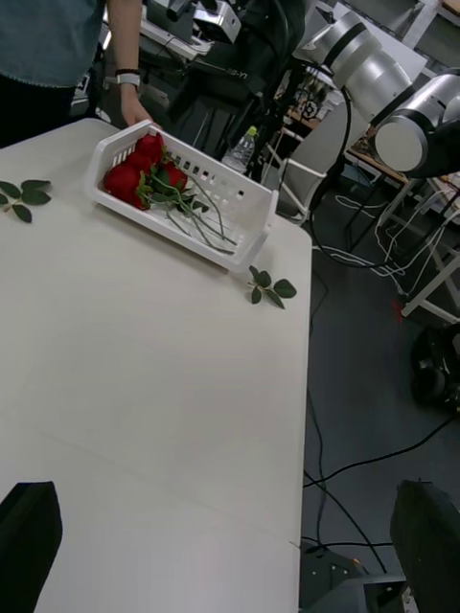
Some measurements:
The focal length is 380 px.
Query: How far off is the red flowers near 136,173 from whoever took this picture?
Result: 0.770 m from the camera.
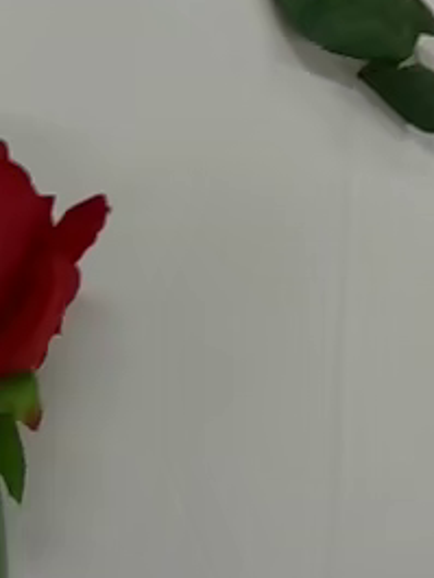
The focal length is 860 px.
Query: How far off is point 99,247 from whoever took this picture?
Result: 0.276 m from the camera.
